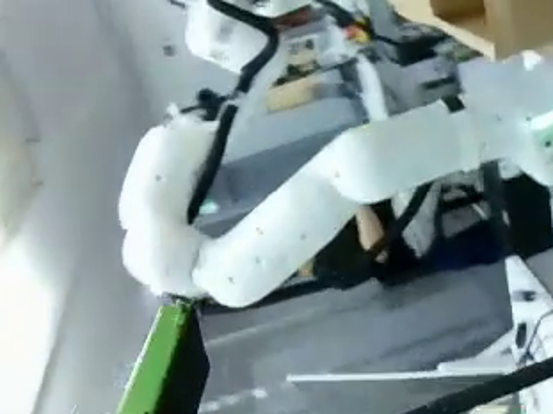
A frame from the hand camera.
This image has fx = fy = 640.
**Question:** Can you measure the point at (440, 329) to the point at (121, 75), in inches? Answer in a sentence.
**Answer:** The distance separating the point at (440, 329) and the point at (121, 75) is roughly 152.5 in.

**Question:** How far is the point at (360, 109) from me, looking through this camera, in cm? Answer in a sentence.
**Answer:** From the viewpoint of this photo, the point at (360, 109) is 307.6 cm away.

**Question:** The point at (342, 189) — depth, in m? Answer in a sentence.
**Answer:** The depth of the point at (342, 189) is 0.922 m.

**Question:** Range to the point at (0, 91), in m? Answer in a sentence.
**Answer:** The distance from the camera to the point at (0, 91) is 3.305 m.

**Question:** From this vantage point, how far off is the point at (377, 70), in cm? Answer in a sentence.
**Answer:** From the lens, the point at (377, 70) is about 252.7 cm away.

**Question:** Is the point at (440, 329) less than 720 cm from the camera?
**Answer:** yes

